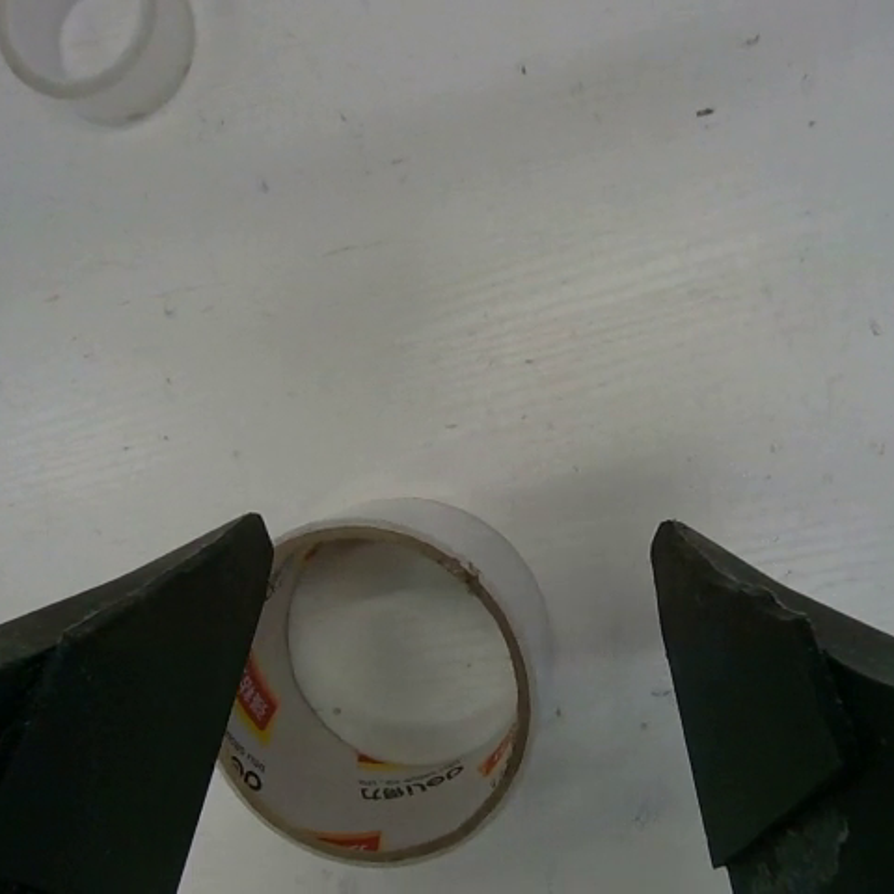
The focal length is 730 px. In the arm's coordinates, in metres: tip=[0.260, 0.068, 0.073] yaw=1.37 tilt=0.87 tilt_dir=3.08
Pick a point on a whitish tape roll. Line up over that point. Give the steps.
Whitish tape roll: pixel (351, 805)
Going straight down, the gripper lands at: (503, 511)
Error right in the picture ≈ -0.036 m
Error up in the picture ≈ -0.077 m
Picture right, in the arm's axes = (cos(yaw), sin(yaw)) = (cos(1.37), sin(1.37)) = (0.199, 0.980)
Picture up, in the arm's axes = (-sin(yaw), cos(yaw)) = (-0.980, 0.199)
Move = error right × picture right + error up × picture up = -0.036 × (0.199, 0.980) + (-0.077) × (-0.980, 0.199) = (0.068, -0.051) m
Goal = tip + move = (0.260, 0.068) + (0.068, -0.051) = (0.328, 0.017) m
Length of the move = √(0.068² + (-0.051)²) = 0.085 m
Lined up already (within 0.02 m)? 0.085 ≥ 0.02, so no
